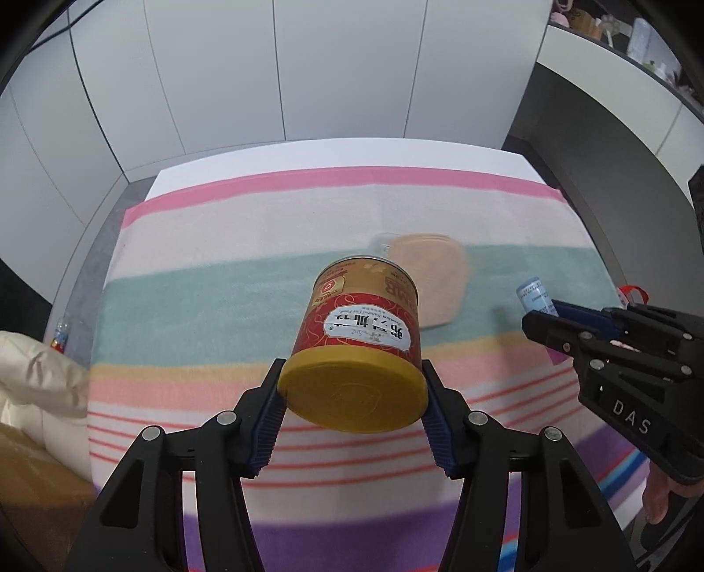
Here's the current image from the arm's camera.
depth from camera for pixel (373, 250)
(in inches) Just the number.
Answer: 8.4
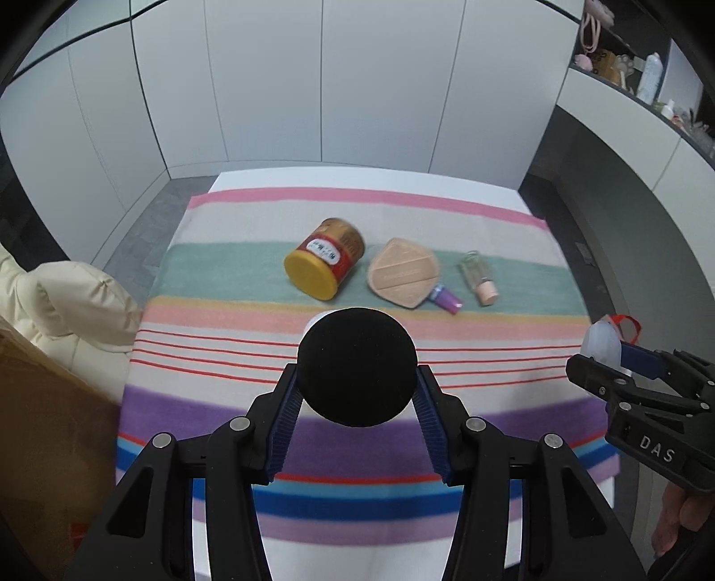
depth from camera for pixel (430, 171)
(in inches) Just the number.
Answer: 41.9
